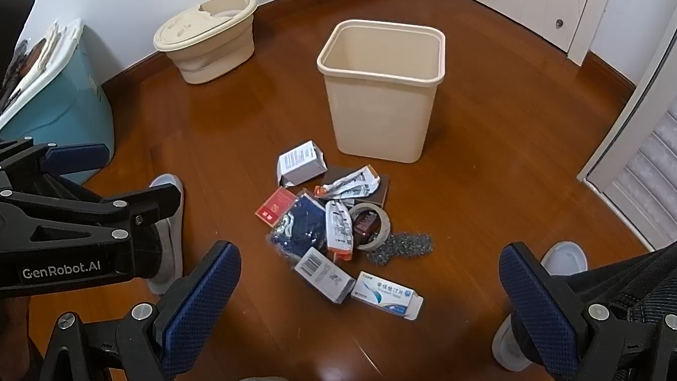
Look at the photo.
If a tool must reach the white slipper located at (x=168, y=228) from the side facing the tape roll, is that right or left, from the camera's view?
Right.

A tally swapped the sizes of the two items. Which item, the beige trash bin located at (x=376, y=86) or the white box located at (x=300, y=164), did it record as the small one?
The beige trash bin.

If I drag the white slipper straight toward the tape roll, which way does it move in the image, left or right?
Right.

